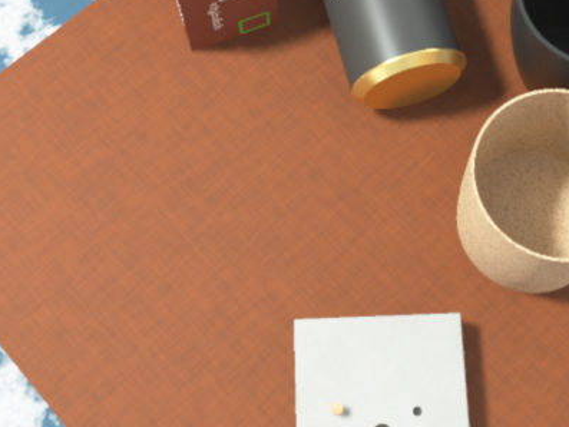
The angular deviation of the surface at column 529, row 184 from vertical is 90 deg.
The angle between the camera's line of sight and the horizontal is 74 deg.
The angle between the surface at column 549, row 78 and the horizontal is 82 deg.
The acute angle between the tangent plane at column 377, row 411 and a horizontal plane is 0 deg.
